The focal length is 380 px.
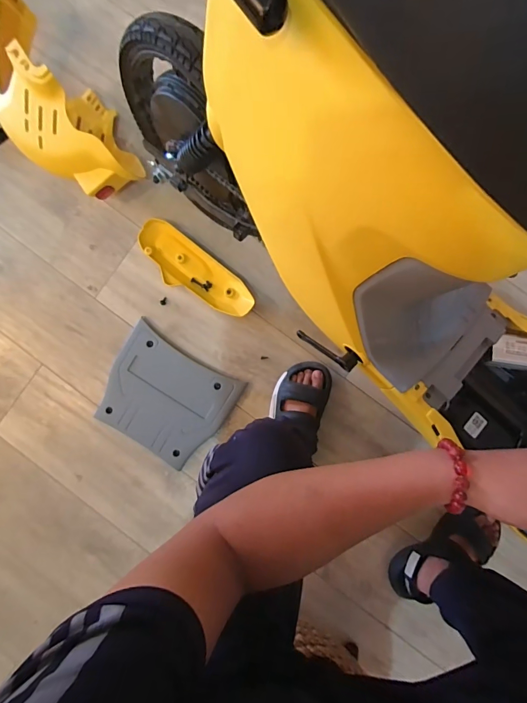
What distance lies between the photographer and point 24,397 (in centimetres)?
88.3

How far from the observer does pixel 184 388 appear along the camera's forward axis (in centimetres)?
86.7

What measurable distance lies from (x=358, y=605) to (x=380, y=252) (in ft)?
2.777

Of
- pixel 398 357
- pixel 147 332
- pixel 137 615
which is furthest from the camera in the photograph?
pixel 147 332

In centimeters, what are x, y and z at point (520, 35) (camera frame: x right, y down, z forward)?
(14.3, -17.6, 21.1)

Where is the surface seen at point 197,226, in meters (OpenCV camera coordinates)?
(-0.153, -0.291, 0.888)

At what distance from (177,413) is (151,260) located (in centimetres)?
35.2

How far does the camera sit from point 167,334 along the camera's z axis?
87.6cm

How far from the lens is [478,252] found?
0.301 meters

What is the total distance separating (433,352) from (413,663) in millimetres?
722

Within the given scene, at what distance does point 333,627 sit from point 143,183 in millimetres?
1111

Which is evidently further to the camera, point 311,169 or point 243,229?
point 243,229

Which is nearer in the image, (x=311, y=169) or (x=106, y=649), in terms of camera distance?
(x=106, y=649)

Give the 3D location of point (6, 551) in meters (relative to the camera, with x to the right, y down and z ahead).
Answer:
(-0.582, 0.454, 0.862)

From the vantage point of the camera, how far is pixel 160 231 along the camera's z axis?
0.857m

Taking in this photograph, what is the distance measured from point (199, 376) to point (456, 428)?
1.745 ft

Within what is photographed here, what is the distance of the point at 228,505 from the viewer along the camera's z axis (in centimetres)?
34.8

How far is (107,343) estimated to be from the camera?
0.882 metres

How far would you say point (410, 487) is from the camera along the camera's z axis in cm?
31.8

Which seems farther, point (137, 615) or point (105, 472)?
point (105, 472)

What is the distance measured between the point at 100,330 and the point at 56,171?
345 millimetres

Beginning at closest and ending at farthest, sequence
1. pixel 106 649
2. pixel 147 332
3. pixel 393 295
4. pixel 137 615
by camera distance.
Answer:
pixel 106 649, pixel 137 615, pixel 393 295, pixel 147 332

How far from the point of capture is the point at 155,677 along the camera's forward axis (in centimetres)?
22.0
